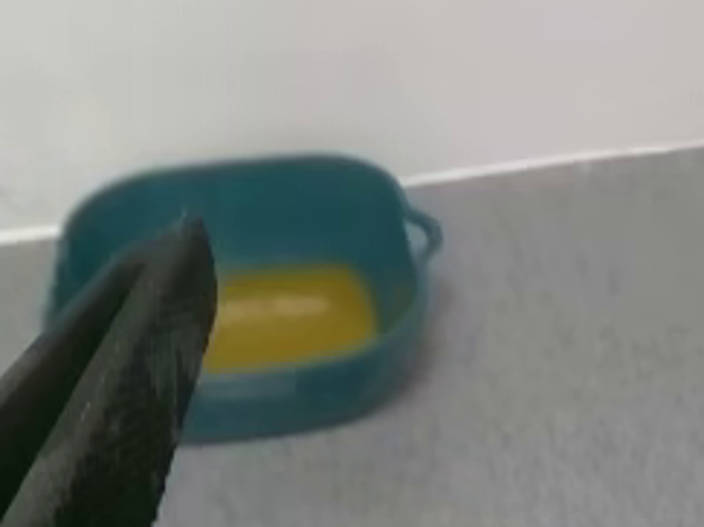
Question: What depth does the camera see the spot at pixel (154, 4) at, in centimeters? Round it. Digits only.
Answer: 66

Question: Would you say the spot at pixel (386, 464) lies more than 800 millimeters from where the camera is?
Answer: No.

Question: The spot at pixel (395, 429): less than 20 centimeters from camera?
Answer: No.

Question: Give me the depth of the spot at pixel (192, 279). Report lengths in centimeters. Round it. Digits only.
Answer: 12

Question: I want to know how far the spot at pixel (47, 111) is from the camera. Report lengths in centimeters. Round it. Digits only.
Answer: 69

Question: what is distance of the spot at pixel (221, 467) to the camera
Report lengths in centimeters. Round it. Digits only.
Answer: 54

